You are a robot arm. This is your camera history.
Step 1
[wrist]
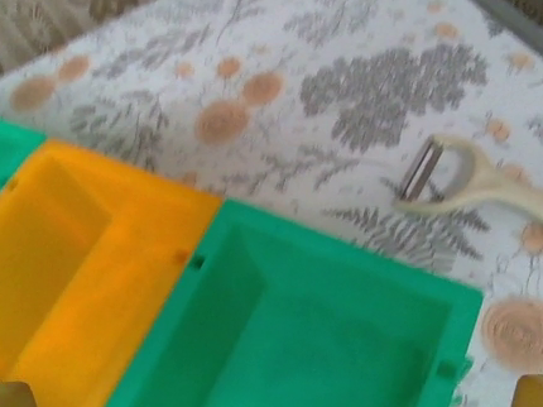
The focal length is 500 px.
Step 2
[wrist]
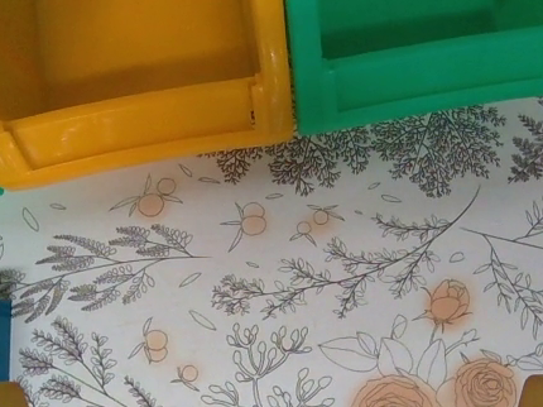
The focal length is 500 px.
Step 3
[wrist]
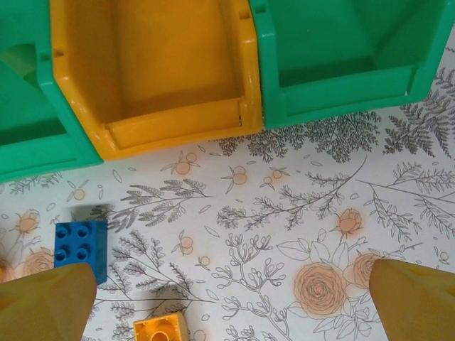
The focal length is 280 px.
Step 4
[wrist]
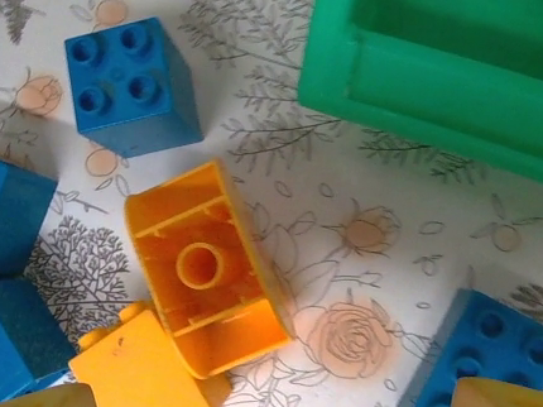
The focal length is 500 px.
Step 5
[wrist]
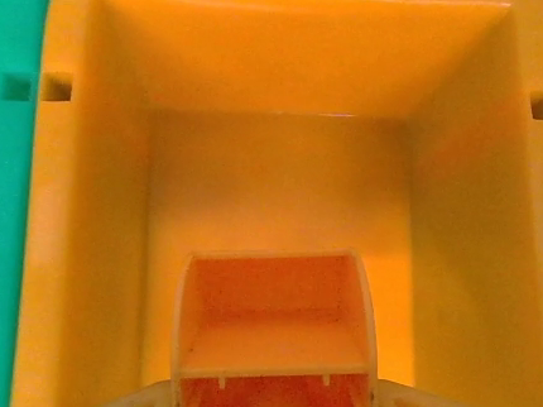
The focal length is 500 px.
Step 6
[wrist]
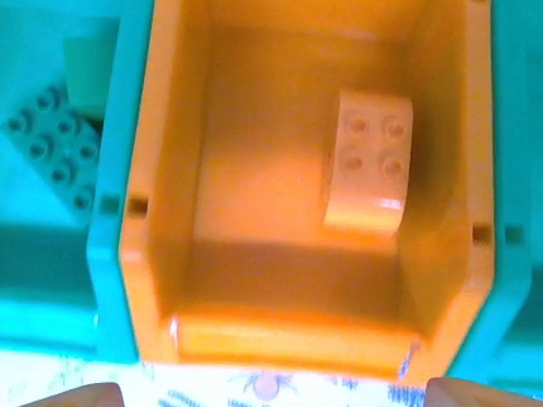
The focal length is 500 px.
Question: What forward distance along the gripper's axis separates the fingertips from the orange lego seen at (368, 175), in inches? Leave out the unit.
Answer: 4.7

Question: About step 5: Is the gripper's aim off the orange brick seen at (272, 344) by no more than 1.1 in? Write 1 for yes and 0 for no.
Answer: 1

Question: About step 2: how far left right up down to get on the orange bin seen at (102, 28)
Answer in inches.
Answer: 3.1 to the left, 2.1 up

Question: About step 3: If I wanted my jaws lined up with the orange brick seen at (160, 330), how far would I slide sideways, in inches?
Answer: 1.9 to the left

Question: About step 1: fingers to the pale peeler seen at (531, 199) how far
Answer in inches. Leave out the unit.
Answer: 9.0

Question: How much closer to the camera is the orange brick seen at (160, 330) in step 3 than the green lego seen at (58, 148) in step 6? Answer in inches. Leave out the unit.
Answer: 1.3

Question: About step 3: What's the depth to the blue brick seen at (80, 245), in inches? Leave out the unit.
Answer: 8.0

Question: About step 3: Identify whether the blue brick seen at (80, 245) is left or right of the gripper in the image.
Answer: left

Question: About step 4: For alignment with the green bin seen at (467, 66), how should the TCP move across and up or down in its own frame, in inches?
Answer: 2.1 to the right, 2.1 up

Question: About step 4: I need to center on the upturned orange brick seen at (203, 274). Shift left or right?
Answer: left

